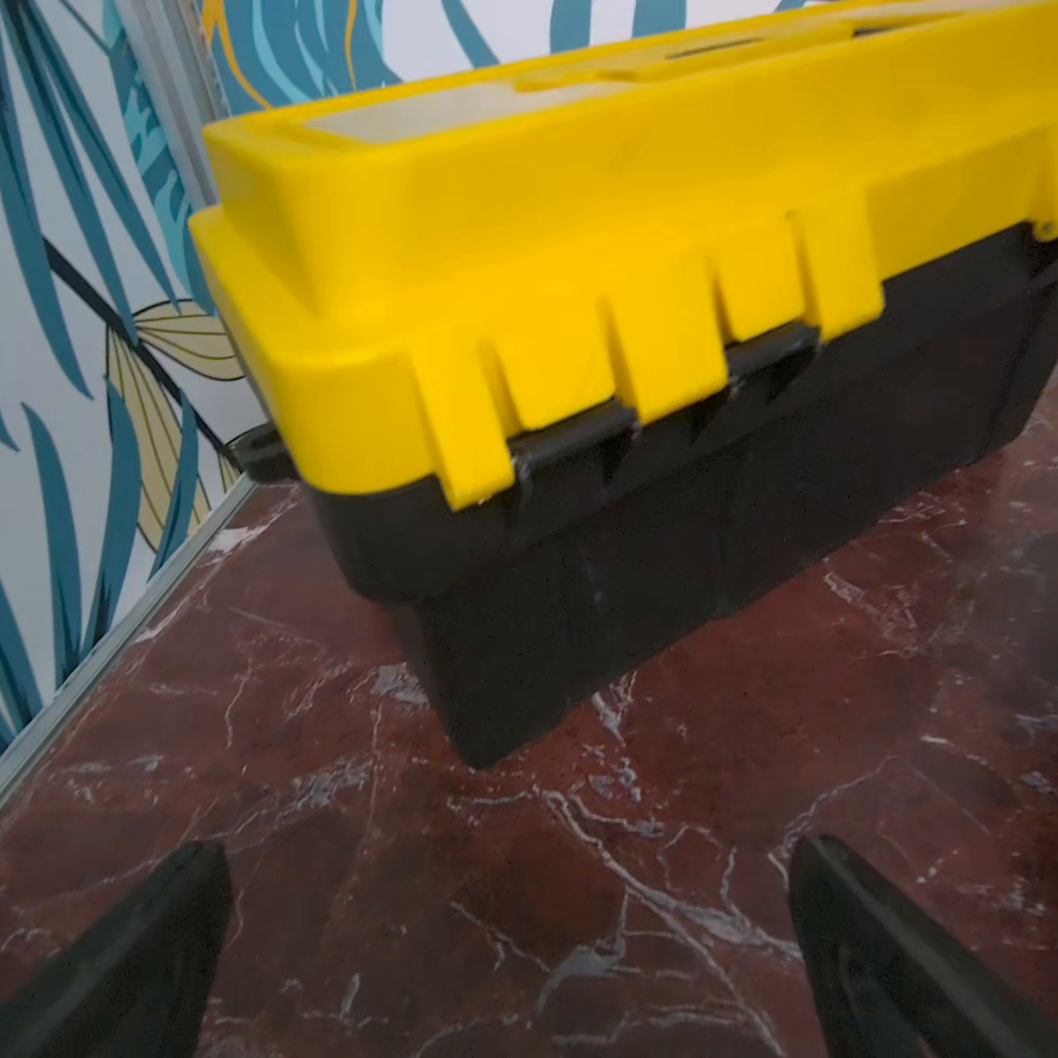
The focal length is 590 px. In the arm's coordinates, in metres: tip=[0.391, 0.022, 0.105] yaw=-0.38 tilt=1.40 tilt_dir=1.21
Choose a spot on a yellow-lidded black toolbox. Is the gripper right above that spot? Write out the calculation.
Yellow-lidded black toolbox: at (635, 302)
Going straight down, the gripper lands at: (538, 1053)
Error right in the picture ≈ 0.030 m
Error up in the picture ≈ 0.075 m
Picture right, in the arm's axes = (cos(yaw), sin(yaw)) = (cos(-0.38), sin(-0.38)) = (0.929, -0.371)
Picture up, in the arm's axes = (-sin(yaw), cos(yaw)) = (0.371, 0.929)
Move = error right * picture right + error up * picture up = 0.030 * (0.929, -0.371) + 0.075 * (0.371, 0.929) = (0.056, 0.059) m
Goal = tip + move = (0.391, 0.022) + (0.056, 0.059) = (0.447, 0.081) m
Length of the move = sqrt(0.056^2 + 0.059^2) = 0.081 m
Lined up (within 0.02 m)? 0.081 >= 0.02, so no
